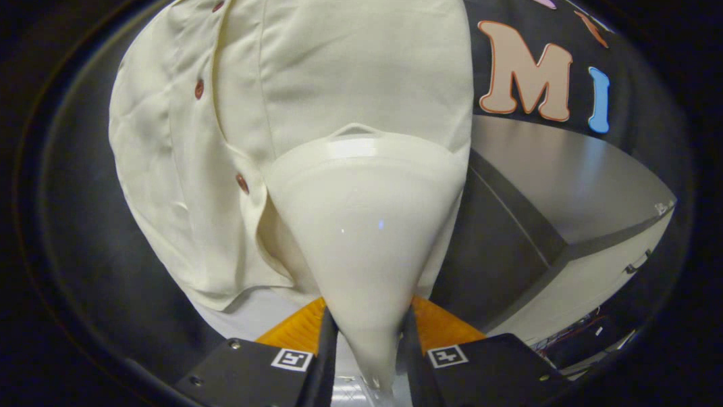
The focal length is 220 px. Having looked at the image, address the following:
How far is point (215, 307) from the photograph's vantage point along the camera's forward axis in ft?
0.713

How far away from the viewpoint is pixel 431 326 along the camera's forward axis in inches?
3.50

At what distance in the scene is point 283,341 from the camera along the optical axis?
7.7 cm

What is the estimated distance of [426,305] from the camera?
0.113 metres

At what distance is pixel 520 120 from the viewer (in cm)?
36.9

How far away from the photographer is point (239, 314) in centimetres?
22.4

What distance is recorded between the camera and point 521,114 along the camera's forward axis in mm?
360
